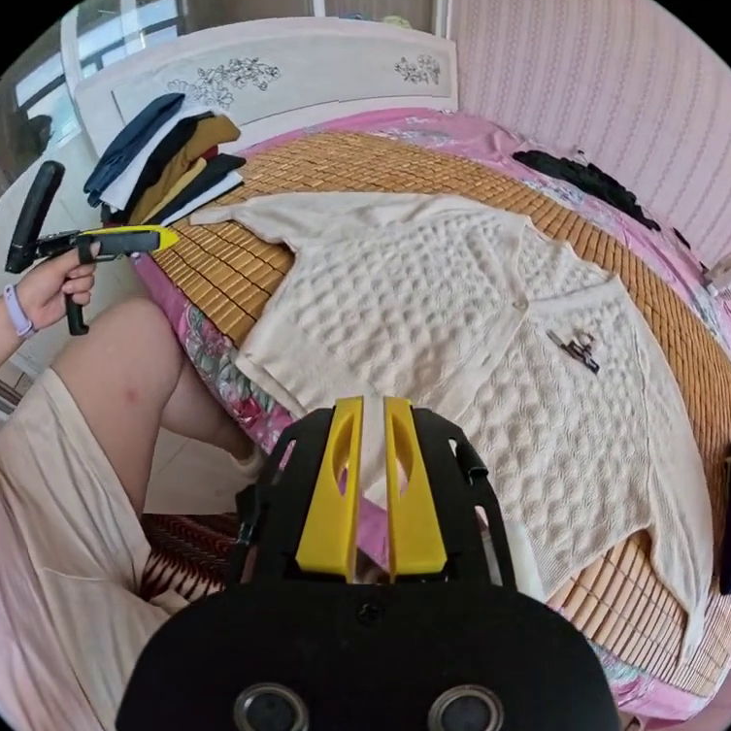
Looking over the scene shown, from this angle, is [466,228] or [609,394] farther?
[466,228]

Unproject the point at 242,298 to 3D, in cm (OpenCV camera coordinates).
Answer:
(-16.2, -9.1, 33.7)

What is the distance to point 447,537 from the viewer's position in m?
0.057

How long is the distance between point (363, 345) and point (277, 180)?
21.49 inches

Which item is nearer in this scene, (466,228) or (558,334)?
(558,334)

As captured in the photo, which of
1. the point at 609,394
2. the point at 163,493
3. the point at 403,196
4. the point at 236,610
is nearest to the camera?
the point at 236,610

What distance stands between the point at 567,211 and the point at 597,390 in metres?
0.579

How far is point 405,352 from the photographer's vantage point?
0.901 feet

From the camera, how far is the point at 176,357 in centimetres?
36.6

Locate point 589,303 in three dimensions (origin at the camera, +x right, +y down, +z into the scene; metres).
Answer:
(0.354, -0.110, 0.342)

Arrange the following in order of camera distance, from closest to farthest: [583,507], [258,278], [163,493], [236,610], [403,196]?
1. [236,610]
2. [583,507]
3. [258,278]
4. [403,196]
5. [163,493]

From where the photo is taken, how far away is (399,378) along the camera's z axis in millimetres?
260

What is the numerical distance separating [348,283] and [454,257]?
0.160m

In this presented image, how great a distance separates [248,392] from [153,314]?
233 mm

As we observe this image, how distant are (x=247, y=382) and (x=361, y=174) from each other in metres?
0.547

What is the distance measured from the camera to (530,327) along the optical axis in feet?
0.971

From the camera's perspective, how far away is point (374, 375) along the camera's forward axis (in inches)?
10.34

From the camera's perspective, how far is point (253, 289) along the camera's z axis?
13.56 inches

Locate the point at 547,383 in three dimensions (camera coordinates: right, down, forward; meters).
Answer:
(0.198, 0.016, 0.257)

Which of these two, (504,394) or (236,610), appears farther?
(504,394)

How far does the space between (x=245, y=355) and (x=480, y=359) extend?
0.820 feet

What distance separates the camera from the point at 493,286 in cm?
33.3

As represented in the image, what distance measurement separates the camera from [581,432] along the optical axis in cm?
23.1
